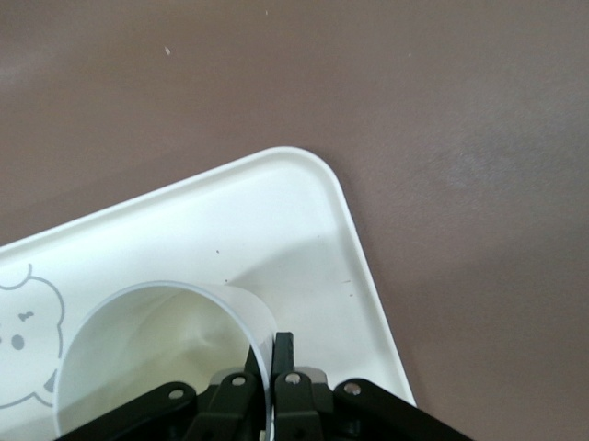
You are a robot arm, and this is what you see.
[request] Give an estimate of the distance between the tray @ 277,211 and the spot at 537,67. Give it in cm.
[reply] 16.8 cm
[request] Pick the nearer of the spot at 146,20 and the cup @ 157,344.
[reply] the cup @ 157,344
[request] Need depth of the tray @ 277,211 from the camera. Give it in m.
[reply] 0.207 m
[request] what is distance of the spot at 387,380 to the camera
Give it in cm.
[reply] 20.1 cm
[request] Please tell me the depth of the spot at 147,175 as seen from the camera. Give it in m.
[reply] 0.219 m
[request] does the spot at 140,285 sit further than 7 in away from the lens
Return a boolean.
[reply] false
